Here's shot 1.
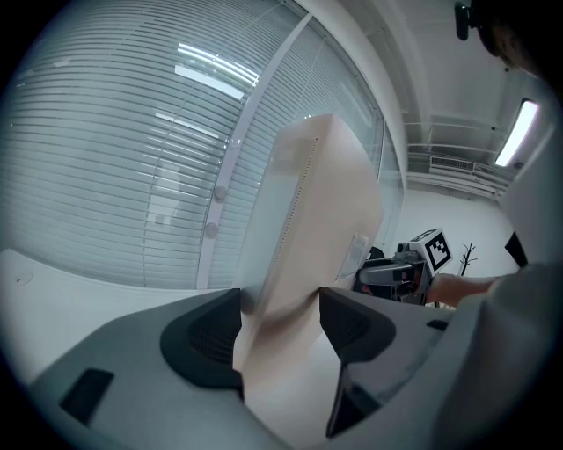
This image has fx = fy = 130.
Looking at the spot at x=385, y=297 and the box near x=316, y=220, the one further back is the spot at x=385, y=297.
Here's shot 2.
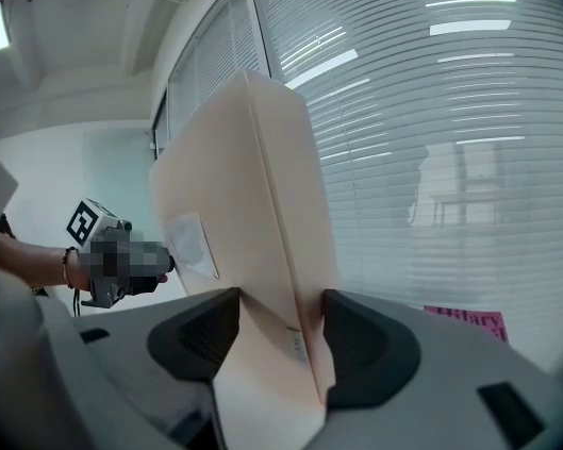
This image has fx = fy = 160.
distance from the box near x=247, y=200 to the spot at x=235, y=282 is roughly 5.7 cm
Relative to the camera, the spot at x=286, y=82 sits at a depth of 34.7 cm.
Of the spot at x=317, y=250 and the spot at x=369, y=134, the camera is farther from the spot at x=369, y=134.
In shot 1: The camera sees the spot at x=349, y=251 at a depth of 11.2 cm.
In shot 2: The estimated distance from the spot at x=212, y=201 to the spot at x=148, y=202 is 216.3 cm.
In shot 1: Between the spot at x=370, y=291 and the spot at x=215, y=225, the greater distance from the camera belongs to the spot at x=215, y=225.
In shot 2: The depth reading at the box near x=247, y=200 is 7.4 cm.
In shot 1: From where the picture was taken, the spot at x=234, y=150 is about 30.8 cm away.
